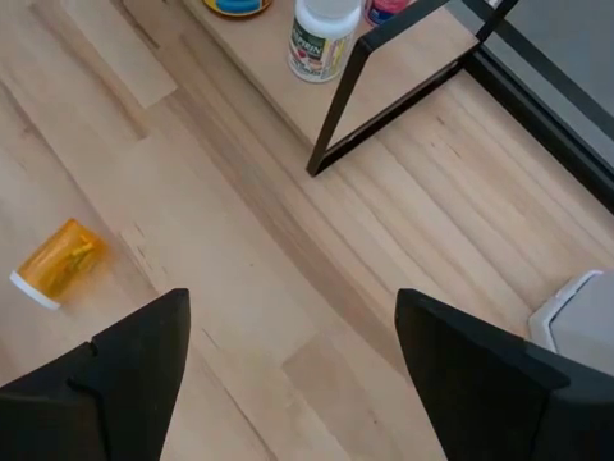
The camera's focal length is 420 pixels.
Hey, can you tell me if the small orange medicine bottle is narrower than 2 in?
Yes.
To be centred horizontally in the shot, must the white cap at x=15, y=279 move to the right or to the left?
Right.
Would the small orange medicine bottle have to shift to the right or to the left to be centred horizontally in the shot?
Right.
